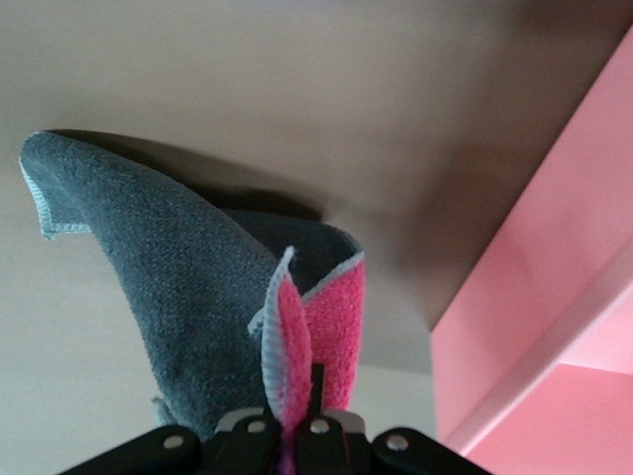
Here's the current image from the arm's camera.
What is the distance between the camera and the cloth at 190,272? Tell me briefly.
The estimated depth of the cloth at 190,272 from the camera is 7.7 inches.
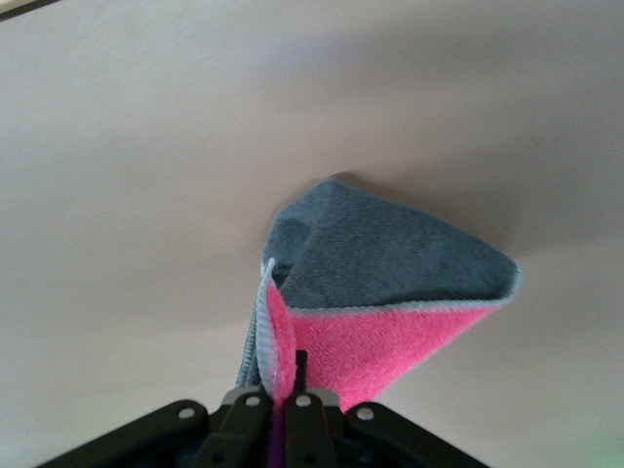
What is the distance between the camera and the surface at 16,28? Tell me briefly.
The estimated depth of the surface at 16,28 from the camera is 7.5 inches.
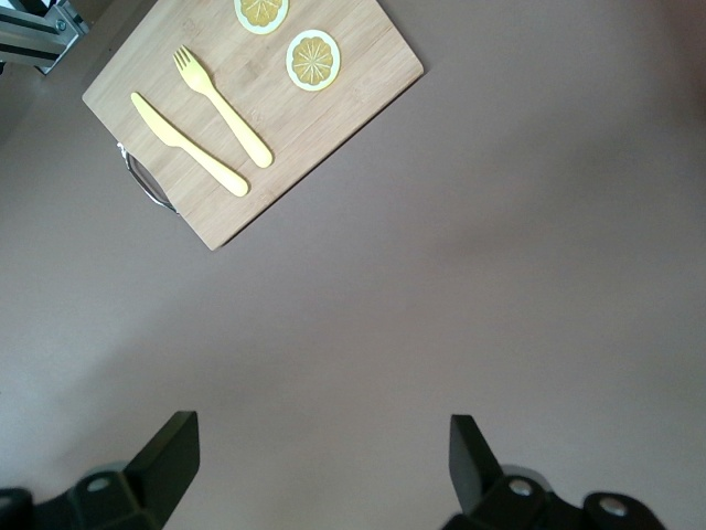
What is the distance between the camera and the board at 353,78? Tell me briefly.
The estimated depth of the board at 353,78 from the camera is 17.6 inches.
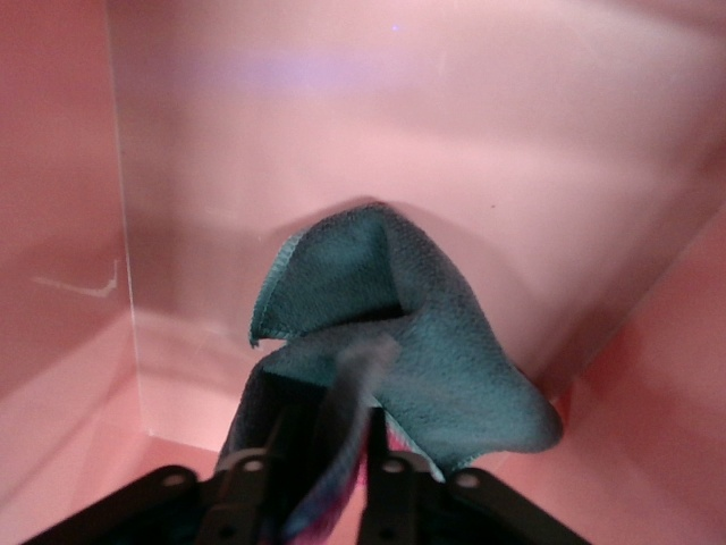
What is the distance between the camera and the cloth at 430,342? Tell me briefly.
The estimated depth of the cloth at 430,342 from the camera is 6.1 inches.
